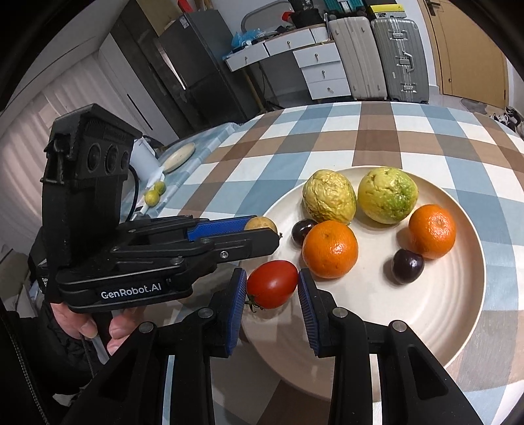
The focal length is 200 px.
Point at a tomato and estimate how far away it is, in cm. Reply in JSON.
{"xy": [272, 283], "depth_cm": 11.4}
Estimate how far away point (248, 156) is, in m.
0.35
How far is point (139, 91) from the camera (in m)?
1.95
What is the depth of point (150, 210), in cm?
62.4
